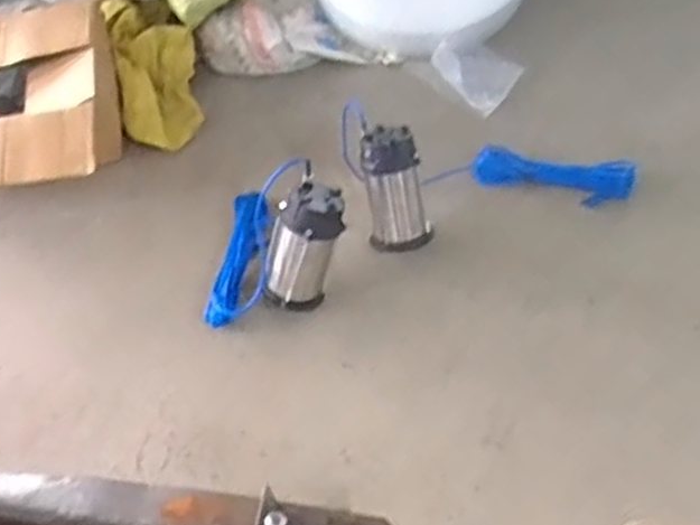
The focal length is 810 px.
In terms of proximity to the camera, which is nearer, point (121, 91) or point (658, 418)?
point (658, 418)

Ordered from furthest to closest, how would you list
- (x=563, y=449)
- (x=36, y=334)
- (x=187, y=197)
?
(x=187, y=197)
(x=36, y=334)
(x=563, y=449)

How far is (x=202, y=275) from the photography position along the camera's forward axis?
1.820 m

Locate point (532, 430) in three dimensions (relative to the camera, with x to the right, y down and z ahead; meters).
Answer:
(0.339, 0.313, 1.554)

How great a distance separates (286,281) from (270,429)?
0.297m

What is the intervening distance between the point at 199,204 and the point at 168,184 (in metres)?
0.099

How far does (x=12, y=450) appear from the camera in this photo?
1602 millimetres

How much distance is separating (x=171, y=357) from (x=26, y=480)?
92.8cm

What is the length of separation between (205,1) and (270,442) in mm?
1143

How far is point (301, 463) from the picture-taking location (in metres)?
1.554

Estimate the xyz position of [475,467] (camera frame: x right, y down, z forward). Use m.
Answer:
(0.231, 0.380, 1.540)

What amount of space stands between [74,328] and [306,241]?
59.5cm

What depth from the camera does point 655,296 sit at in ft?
5.819

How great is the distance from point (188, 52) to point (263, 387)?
0.946 m

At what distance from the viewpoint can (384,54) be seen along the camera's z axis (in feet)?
6.942

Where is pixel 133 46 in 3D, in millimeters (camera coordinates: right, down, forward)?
(-552, -552, 2037)

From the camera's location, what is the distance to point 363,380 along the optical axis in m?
1.611

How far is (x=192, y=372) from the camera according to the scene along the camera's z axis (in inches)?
64.04

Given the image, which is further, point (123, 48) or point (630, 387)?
point (123, 48)

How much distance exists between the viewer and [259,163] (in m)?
1.947

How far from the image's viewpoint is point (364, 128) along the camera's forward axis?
65.02 inches

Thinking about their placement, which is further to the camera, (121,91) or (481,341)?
(121,91)

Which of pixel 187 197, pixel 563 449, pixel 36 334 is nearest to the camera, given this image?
pixel 563 449
